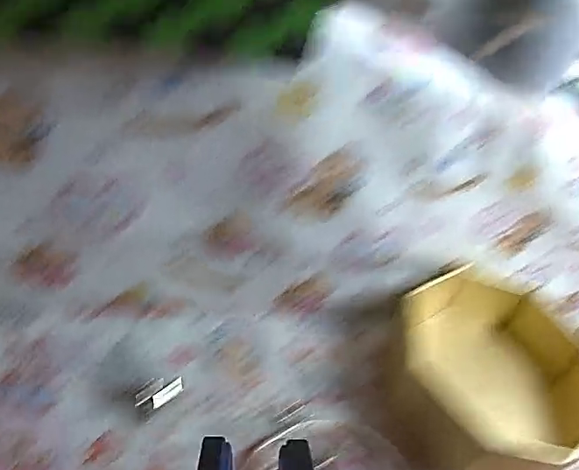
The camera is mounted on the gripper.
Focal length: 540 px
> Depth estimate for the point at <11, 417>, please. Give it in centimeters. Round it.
approx. 19 centimeters
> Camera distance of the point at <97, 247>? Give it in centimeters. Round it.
approx. 23 centimeters
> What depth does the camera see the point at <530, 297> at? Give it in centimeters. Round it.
approx. 30 centimeters
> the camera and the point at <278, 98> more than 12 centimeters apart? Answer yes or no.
yes
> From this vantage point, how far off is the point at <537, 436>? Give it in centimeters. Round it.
approx. 26 centimeters
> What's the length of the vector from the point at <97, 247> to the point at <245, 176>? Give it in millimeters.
approx. 72 millimeters
